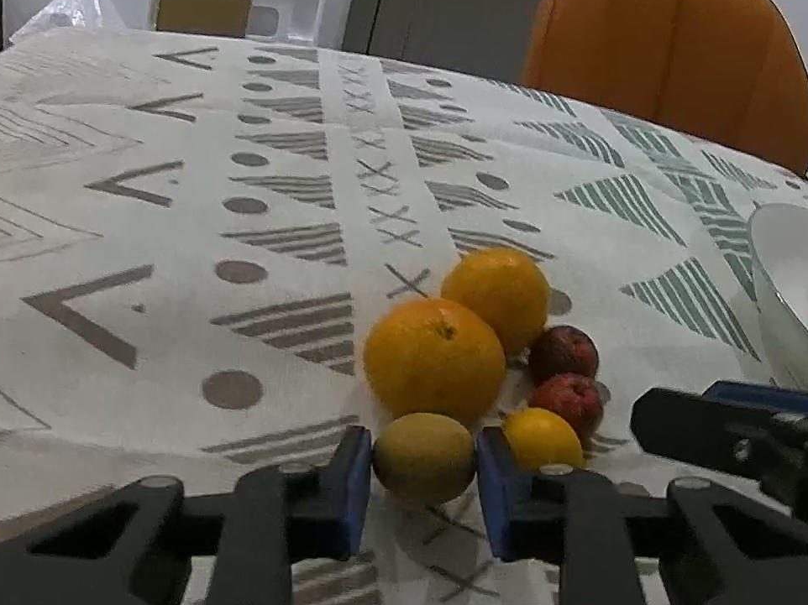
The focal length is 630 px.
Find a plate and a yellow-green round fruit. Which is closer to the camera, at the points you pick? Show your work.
Plate: at (800, 250), depth ~ 33.1 cm
Yellow-green round fruit: at (422, 454), depth ~ 13.9 cm
Depths: 13.9 < 33.1
Closer to the camera: yellow-green round fruit
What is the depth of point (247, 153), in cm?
29.1
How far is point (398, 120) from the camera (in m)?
0.361
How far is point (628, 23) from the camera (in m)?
0.674
